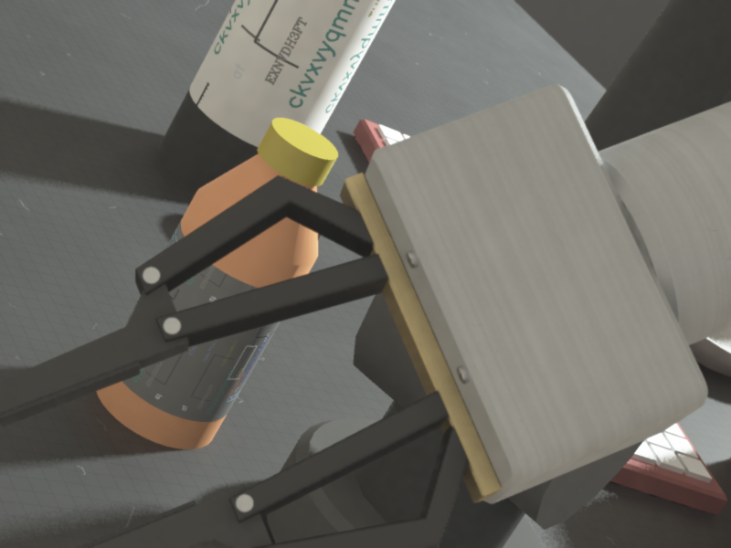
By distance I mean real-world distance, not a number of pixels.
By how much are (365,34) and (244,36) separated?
0.065 metres

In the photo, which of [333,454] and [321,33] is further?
[321,33]

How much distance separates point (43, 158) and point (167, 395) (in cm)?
23.7

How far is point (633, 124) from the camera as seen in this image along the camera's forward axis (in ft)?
2.255

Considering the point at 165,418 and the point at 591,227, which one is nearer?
the point at 591,227

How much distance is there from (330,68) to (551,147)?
0.499 meters

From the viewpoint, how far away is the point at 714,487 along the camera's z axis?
990 mm

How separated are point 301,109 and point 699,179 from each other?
51.6 centimetres

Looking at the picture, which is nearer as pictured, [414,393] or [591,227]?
[591,227]

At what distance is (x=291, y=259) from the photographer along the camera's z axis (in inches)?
29.14

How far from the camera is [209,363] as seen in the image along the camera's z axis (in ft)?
2.474

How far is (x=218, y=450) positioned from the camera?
789mm

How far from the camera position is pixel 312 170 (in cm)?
73.4

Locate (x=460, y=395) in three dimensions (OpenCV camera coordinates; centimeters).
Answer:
(2.6, 3.3, 50.0)

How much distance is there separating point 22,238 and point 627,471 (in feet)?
1.094

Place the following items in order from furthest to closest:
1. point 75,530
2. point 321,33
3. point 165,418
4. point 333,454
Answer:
point 321,33
point 165,418
point 75,530
point 333,454

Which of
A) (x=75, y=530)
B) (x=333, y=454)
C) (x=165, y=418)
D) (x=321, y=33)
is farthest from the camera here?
(x=321, y=33)

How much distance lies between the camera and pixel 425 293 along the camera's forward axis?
0.498 metres

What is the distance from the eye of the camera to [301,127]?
75.1 cm

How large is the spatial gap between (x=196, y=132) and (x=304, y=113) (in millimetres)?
61

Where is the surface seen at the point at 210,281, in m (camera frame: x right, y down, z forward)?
(-0.062, 0.003, 0.739)

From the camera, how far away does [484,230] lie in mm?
493

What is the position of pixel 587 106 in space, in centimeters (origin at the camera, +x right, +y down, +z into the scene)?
(19.4, -14.6, 161.2)
